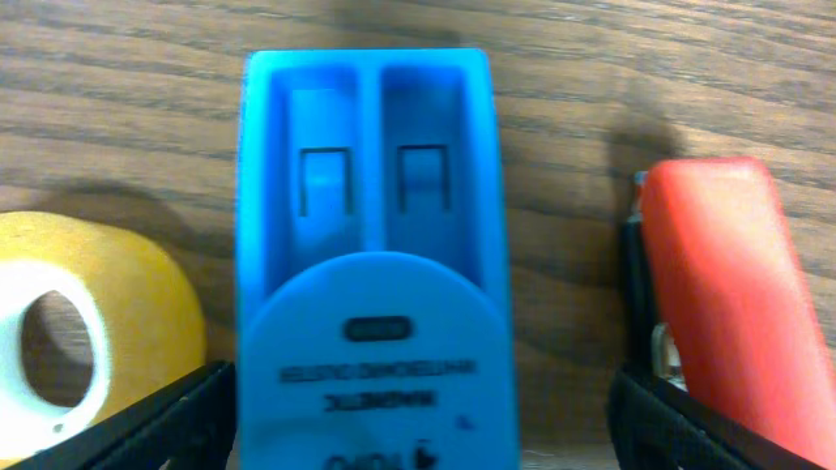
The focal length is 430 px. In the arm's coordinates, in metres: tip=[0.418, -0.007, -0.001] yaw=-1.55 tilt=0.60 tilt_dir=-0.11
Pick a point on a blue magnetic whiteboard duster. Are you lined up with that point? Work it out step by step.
Blue magnetic whiteboard duster: pixel (375, 357)
Where the gripper would land if it went straight down: (416, 385)
Error right in the image ≈ -0.010 m
Error up in the image ≈ 0.008 m
Image right, in the arm's axes = (cos(yaw), sin(yaw)) = (cos(-1.55), sin(-1.55)) = (0.021, -1.000)
Image up, in the arm's axes = (-sin(yaw), cos(yaw)) = (1.000, 0.021)
Move = error right × image right + error up × image up = -0.010 × (0.021, -1.000) + 0.008 × (1.000, 0.021) = (0.008, 0.010) m
Target = tip + move = (0.418, -0.007) + (0.008, 0.010) = (0.426, 0.003) m
Length of the move = √(0.008² + 0.010²) = 0.013 m
Lined up (within 0.02 m)? 0.013 < 0.02, so yes
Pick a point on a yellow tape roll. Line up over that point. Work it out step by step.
Yellow tape roll: pixel (80, 259)
Where the gripper would land if it went straight down: (416, 385)
Error right in the image ≈ -0.067 m
Error up in the image ≈ 0.026 m
Image right, in the arm's axes = (cos(yaw), sin(yaw)) = (cos(-1.55), sin(-1.55)) = (0.021, -1.000)
Image up, in the arm's axes = (-sin(yaw), cos(yaw)) = (1.000, 0.021)
Move = error right × image right + error up × image up = -0.067 × (0.021, -1.000) + 0.026 × (1.000, 0.021) = (0.025, 0.068) m
Target = tip + move = (0.418, -0.007) + (0.025, 0.068) = (0.443, 0.061) m
Length of the move = √(0.025² + 0.068²) = 0.072 m
Lined up before the move (within 0.02 m)? 0.072 ≥ 0.02, so no
